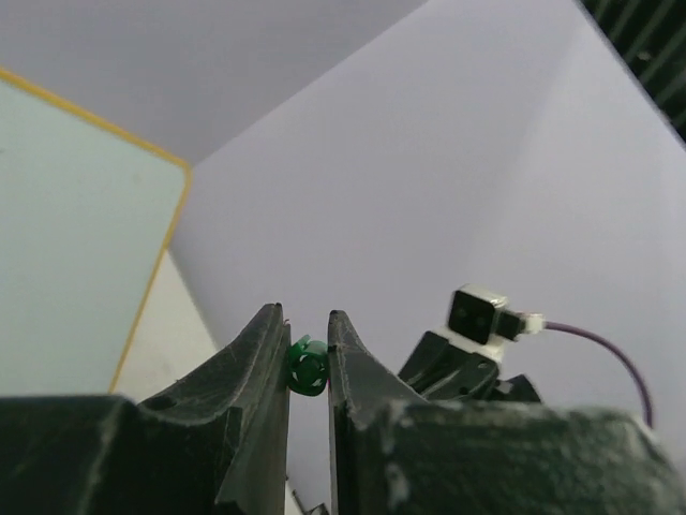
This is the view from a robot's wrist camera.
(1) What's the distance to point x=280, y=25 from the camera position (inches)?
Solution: 30.8 inches
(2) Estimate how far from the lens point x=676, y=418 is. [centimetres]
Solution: 76.2 centimetres
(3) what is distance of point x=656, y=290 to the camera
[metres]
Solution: 0.796 metres
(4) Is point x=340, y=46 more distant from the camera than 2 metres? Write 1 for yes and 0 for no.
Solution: 0
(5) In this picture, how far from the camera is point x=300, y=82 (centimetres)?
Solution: 94.1 centimetres
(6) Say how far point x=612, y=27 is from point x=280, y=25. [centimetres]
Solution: 366.2 centimetres
